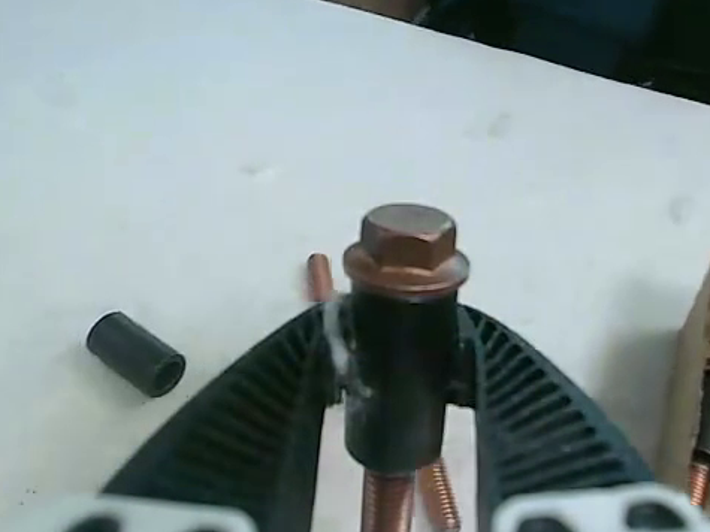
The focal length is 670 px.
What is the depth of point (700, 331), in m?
0.240
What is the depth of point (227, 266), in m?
0.285
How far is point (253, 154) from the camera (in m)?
0.349
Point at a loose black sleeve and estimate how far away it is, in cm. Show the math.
Pixel: (136, 354)
Edge pixels: (94, 323), (176, 385)
Size in pixels = sqrt((176 - 94)^2 + (385 - 323)^2) = 103 px
True size: about 3.8 cm
Depth = focal length * true size / size in pixels = 670 * 3.8 / 103 = 24.7 cm
